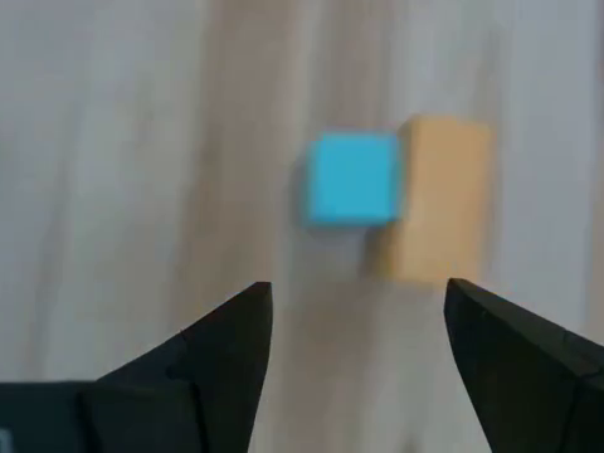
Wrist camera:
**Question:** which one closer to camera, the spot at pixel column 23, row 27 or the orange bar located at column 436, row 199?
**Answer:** the orange bar located at column 436, row 199

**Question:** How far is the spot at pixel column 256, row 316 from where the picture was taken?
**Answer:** 8.8 centimeters

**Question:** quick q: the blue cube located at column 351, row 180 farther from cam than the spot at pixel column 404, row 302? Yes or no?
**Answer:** no

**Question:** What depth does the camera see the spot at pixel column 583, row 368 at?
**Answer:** 5.8 centimeters

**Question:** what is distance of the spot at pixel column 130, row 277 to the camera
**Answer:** 15.9 centimeters

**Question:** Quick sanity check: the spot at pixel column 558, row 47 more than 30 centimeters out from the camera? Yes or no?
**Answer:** no

